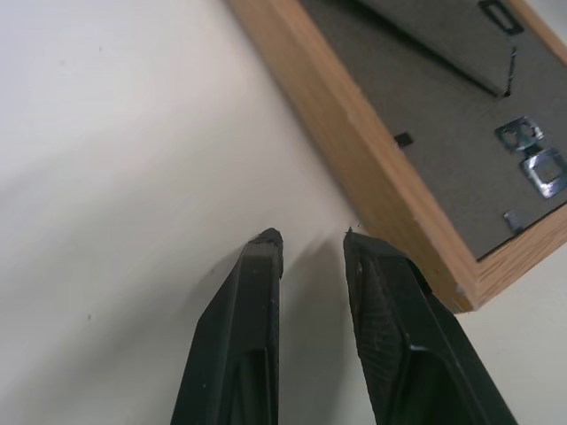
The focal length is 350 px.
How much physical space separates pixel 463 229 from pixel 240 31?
107 mm

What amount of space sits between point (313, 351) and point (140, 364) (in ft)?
0.146

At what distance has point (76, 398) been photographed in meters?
0.081

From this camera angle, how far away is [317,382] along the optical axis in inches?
3.54

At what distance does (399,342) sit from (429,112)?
0.281ft

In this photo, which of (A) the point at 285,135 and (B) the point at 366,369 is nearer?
(B) the point at 366,369

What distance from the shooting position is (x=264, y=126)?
122mm

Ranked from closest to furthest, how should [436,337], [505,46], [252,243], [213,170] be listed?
[436,337], [252,243], [213,170], [505,46]

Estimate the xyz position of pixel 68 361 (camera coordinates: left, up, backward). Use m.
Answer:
(0.052, -0.036, -0.083)

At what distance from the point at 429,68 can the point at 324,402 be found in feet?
0.378

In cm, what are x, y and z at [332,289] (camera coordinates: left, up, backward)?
(-1.5, -2.3, -10.5)

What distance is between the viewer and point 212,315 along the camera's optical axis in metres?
0.067

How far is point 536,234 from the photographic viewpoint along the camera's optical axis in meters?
0.107

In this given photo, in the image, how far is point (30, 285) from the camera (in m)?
0.087

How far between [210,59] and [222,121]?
0.087 ft

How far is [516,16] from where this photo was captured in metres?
0.164

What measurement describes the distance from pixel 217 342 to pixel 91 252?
0.052m

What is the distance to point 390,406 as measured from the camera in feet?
0.216

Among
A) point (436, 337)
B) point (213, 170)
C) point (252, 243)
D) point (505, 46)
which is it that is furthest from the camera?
point (505, 46)

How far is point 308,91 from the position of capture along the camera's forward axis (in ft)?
0.352

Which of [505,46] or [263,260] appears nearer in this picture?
[263,260]

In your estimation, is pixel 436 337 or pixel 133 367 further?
pixel 133 367

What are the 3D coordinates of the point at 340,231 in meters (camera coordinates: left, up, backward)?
(-0.019, -0.006, -0.114)
